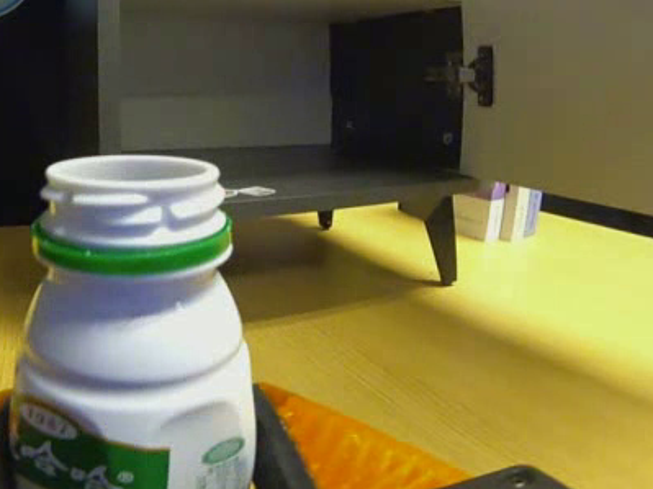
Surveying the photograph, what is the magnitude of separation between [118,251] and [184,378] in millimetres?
31

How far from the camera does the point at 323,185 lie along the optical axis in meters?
0.448

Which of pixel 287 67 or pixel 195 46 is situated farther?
pixel 287 67

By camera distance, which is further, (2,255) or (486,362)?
(2,255)

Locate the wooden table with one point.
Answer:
[560,354]

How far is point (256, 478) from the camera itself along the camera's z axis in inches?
4.91

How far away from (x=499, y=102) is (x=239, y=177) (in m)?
0.256

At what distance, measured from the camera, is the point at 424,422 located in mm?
347

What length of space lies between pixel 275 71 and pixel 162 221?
61.0 centimetres

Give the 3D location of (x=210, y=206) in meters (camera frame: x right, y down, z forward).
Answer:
(-0.021, -0.008, 0.095)

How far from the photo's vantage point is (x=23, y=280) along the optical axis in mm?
514

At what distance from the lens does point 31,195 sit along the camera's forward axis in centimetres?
70.7

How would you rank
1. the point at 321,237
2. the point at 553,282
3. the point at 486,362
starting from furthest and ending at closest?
the point at 321,237, the point at 553,282, the point at 486,362

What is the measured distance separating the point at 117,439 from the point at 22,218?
75.9 centimetres

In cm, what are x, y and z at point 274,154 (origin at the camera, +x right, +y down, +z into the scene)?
(-6.0, -11.9, 60.4)

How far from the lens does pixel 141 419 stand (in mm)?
90

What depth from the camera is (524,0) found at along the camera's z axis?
0.403 meters

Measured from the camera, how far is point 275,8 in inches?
20.11

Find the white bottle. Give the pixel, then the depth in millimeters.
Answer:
(131,370), 90 millimeters
